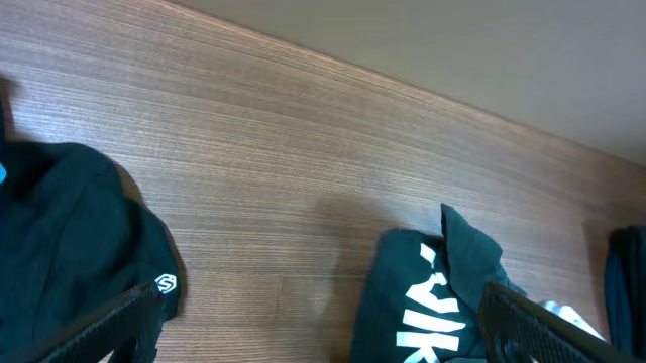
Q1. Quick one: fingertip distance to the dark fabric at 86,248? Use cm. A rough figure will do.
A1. About 25 cm.

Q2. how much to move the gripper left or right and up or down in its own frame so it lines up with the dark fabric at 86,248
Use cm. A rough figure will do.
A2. Move the gripper 19 cm left and 9 cm down.

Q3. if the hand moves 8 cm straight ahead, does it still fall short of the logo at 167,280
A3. Yes.

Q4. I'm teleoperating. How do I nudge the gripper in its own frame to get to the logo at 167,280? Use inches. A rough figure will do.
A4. Measured from the fingertips in the end effector's frame, the logo at 167,280 lies 5 in left, 5 in down and 6 in forward.

